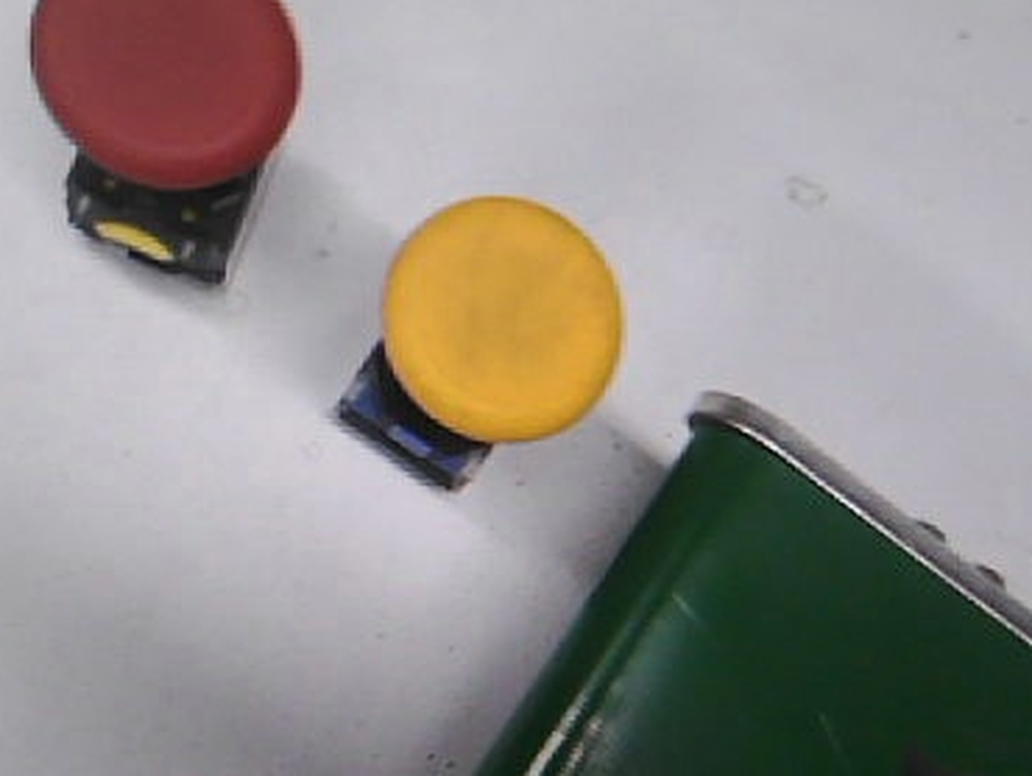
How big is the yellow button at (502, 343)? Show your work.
Physical size ≈ 3.8 cm
Edges: (502, 196), (502, 439)
Size in the image = 439 - 196 = 243 px
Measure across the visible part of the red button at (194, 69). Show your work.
Physical size ≈ 3.7 cm
Edges: (34, 69), (297, 69)
Size in the image = 297 - 34 = 263 px
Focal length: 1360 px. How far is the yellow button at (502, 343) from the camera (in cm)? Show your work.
Distance from the camera = focal length * physical size / size in the image = 1360 * 3.8 / 243 = 21.3 cm
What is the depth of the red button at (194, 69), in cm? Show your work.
Distance from the camera = focal length * physical size / size in the image = 1360 * 3.7 / 263 = 19.1 cm
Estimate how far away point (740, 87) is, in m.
0.301
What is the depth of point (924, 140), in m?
0.311
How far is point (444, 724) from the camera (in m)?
0.277
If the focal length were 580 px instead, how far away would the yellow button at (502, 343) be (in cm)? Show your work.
Distance from the camera = focal length * physical size / size in the image = 580 * 3.8 / 243 = 9.1 cm
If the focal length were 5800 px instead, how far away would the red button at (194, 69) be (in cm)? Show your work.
Distance from the camera = focal length * physical size / size in the image = 5800 * 3.7 / 263 = 81.6 cm
